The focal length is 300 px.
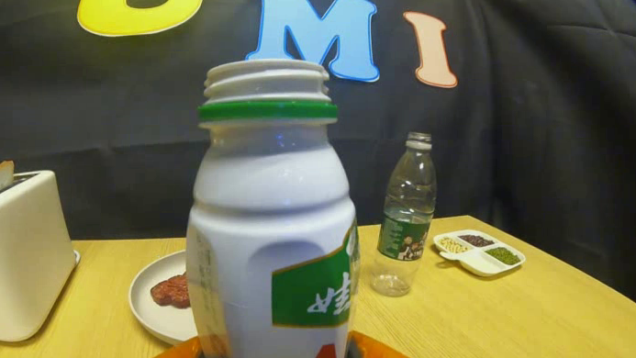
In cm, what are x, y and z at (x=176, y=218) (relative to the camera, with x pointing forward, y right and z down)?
(55.7, -29.1, 9.0)

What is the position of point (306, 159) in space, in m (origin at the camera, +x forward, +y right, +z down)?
(0.082, -0.003, -0.006)

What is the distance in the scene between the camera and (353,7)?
64.1cm

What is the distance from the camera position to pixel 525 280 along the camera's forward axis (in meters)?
0.361

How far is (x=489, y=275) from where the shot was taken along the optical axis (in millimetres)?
386

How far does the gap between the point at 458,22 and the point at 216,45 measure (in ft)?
2.683

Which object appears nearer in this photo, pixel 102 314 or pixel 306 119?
pixel 306 119

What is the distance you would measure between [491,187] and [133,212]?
110.7cm

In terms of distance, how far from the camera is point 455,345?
24.0 centimetres

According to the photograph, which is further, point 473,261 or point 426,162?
point 473,261

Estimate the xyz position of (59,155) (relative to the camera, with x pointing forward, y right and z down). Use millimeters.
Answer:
(422, -513, -75)

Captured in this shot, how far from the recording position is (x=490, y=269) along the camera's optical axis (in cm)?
40.1

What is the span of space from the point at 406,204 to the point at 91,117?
1.916 feet

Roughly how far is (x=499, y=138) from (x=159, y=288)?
1.081 m

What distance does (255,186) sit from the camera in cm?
7.5

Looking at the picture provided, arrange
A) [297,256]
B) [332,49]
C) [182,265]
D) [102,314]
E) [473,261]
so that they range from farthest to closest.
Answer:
[332,49]
[473,261]
[182,265]
[102,314]
[297,256]

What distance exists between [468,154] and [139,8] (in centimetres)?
101.1

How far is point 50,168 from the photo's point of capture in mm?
415

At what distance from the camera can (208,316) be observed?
8.1 cm

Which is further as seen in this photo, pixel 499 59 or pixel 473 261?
pixel 499 59

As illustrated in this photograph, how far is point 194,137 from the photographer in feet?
1.789

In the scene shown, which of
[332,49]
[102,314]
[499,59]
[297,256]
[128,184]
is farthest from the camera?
[499,59]

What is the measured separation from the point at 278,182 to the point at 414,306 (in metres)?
0.328
